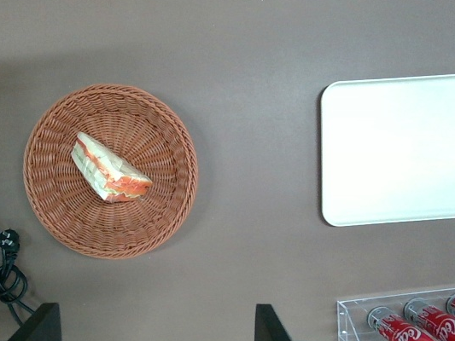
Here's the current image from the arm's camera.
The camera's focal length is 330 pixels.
> What is the longest measurement of the sandwich in cm?
13.4 centimetres
> Say which is nearer to the lens: the sandwich or the tray.
the sandwich
> Would the basket make it through a 60 centimetres-wide passage?
yes
> The tray near (387,153) is how far from the sandwich near (109,170) in cm?
50.5 centimetres
> What's the distance from my viewpoint to the basket in cm?
58.0 centimetres
